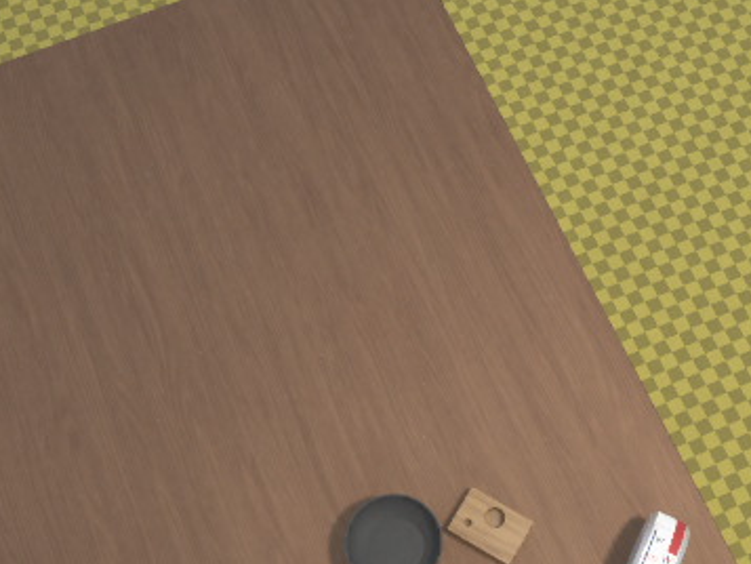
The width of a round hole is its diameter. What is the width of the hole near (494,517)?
About 19 mm.
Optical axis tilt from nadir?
About 24°.
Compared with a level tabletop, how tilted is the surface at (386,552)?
About 0°.
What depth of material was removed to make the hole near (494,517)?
About 12 mm.
